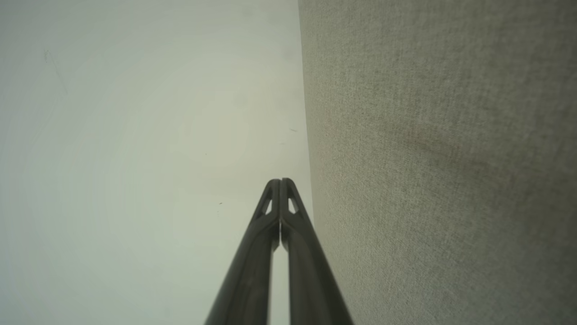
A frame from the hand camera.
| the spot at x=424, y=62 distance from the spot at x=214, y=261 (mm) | 763 |
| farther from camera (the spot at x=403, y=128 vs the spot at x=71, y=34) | spot at x=71, y=34 |
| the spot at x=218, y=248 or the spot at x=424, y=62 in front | spot at x=424, y=62 |
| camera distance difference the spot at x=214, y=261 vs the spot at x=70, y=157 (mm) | 218 |
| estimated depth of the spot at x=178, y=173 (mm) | 568 |
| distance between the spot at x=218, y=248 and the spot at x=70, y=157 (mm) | 449 |
